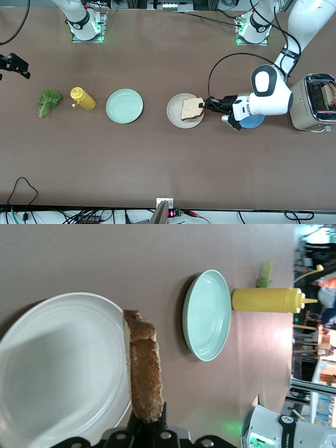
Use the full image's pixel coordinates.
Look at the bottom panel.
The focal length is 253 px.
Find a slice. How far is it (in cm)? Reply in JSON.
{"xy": [144, 373], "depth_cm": 13.7}
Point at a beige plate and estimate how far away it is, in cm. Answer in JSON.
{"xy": [54, 377], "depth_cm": 28.2}
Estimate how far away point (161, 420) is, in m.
0.136
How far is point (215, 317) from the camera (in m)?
0.616
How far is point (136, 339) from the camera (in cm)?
15.1
